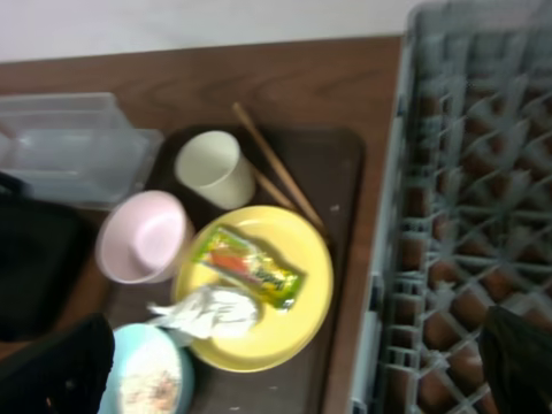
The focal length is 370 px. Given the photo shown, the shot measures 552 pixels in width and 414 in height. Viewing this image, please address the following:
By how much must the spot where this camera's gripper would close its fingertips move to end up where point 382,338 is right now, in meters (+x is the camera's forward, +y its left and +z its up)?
(0.257, -0.098, -0.091)

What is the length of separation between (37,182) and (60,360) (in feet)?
1.69

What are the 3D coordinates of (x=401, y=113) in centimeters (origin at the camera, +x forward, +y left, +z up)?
(36.1, -12.4, 9.2)

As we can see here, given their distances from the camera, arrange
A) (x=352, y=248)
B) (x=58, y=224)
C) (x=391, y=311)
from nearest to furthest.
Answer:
(x=391, y=311), (x=352, y=248), (x=58, y=224)

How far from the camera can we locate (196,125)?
1.876ft

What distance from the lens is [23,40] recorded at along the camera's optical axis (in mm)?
761

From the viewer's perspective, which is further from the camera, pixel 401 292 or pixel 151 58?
pixel 151 58

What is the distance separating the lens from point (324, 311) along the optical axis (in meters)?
0.38

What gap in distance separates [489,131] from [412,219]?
0.14 m

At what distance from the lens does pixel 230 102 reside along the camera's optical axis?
575mm

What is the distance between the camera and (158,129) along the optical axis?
23.55 inches

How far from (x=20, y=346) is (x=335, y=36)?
2.024ft

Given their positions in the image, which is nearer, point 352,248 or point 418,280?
point 418,280

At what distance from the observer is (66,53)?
0.77 metres

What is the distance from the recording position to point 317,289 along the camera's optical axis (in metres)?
0.40

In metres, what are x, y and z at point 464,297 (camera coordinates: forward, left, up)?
(0.354, -0.182, -0.087)

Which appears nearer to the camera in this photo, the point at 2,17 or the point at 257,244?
the point at 257,244

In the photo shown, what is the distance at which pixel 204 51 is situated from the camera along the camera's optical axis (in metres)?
0.65

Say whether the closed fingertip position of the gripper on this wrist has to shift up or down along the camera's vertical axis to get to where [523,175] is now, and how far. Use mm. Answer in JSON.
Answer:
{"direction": "up", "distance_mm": 66}

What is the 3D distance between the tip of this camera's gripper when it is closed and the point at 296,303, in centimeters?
31.8

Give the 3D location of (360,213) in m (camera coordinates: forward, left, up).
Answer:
(0.432, -0.099, -0.007)

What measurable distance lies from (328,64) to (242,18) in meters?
0.15

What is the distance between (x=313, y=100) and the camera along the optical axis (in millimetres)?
527

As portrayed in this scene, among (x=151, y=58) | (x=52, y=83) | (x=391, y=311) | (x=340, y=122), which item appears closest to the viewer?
(x=391, y=311)

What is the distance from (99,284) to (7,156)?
0.35 m

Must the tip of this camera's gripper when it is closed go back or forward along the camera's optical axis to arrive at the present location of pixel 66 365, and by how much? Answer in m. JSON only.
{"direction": "back", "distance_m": 0.017}

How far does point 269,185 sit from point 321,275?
0.14 metres
